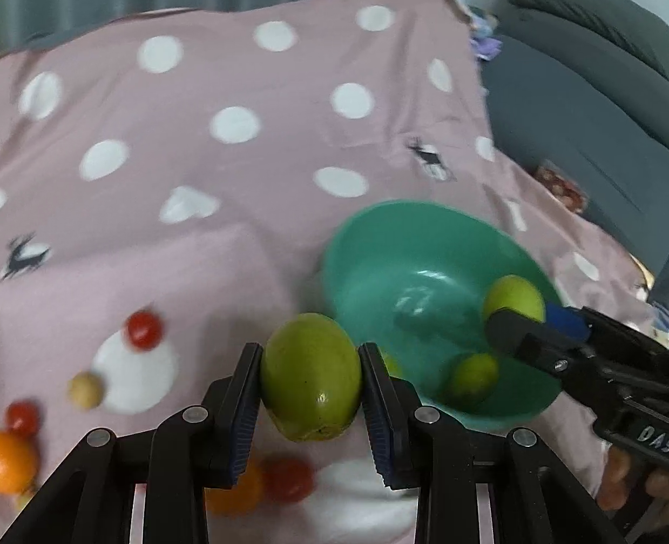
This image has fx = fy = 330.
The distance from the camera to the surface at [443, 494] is 5.3 centimetres.
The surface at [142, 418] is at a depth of 18.9 centimetres.
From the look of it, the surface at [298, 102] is 48.9 centimetres from the camera.
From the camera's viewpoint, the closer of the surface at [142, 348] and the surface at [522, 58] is the surface at [142, 348].
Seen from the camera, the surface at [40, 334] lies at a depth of 19.2 centimetres.
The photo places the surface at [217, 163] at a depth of 40.2 centimetres.
